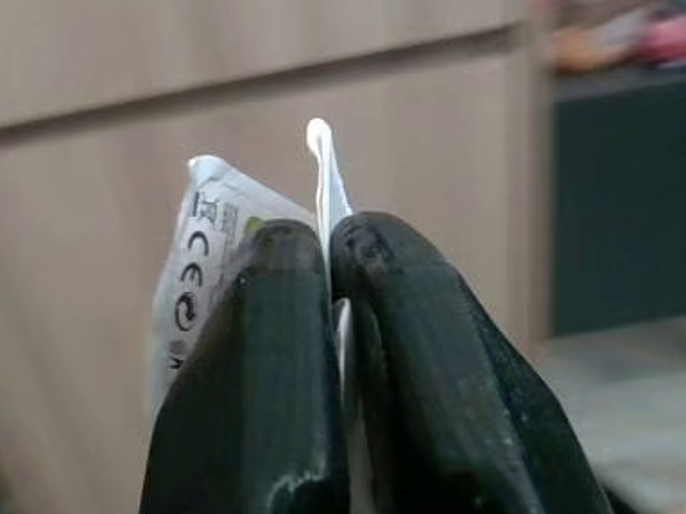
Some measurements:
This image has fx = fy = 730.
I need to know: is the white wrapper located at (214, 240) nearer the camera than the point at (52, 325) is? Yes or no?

yes

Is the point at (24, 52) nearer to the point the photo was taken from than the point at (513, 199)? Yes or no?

yes

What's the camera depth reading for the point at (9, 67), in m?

0.510

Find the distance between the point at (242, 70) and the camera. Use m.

0.550

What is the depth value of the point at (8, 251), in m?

0.596

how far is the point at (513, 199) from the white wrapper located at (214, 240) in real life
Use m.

0.581

